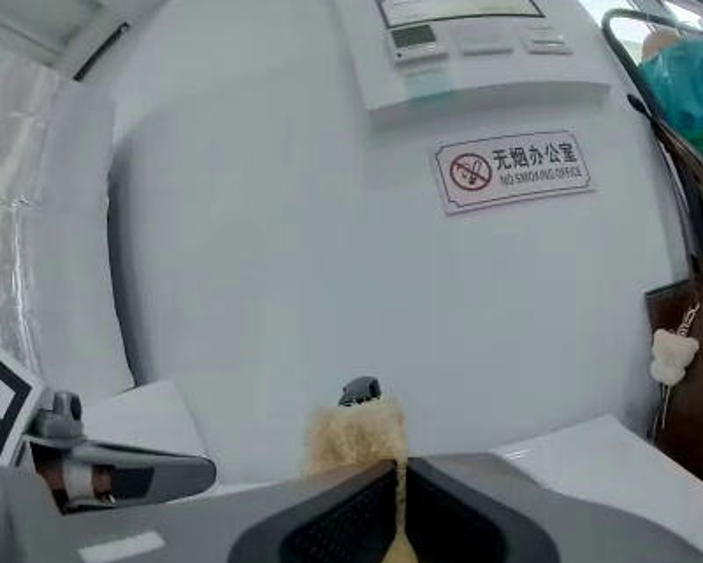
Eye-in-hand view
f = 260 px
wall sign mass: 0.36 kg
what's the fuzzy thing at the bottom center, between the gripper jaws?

A tan, bristly brush-like item

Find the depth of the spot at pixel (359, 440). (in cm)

about 11.2 centimetres

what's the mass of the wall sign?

The wall sign's mass is 0.36 kg.

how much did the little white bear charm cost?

I can't tell what the bear charm cost from a photo.

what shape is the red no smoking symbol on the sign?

Circle

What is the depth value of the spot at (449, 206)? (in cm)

about 38.1 centimetres

